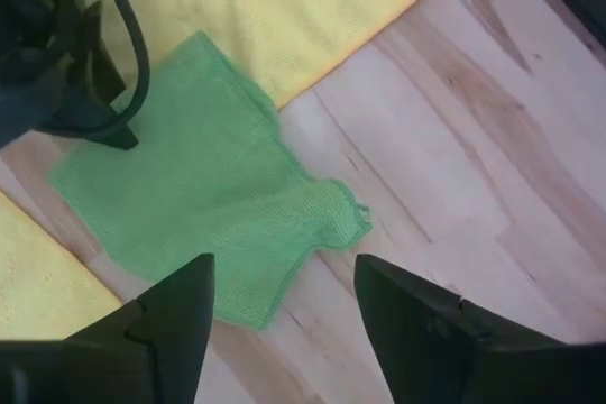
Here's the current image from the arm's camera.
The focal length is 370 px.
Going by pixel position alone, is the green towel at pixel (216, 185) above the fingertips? yes
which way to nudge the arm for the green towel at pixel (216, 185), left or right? left
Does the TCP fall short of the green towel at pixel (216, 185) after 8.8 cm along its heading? yes
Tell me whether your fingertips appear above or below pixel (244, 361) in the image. above
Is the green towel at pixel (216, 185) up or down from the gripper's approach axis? down
